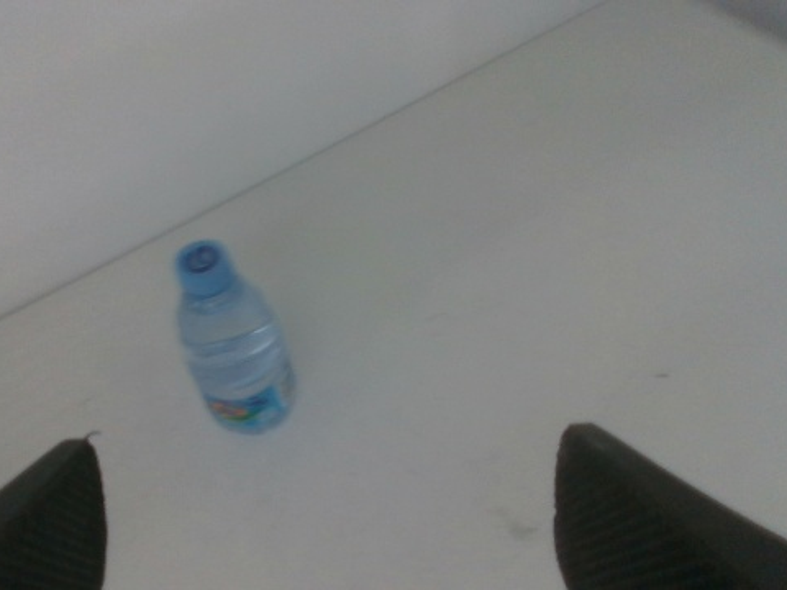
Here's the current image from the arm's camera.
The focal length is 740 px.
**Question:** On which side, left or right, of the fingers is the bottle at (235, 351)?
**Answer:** left

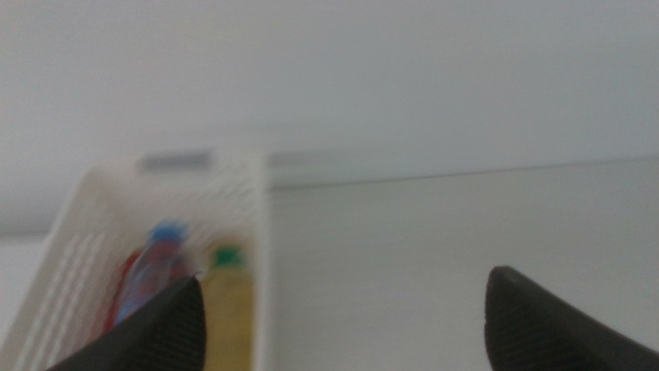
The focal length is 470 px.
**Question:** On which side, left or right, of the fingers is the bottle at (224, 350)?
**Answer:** left

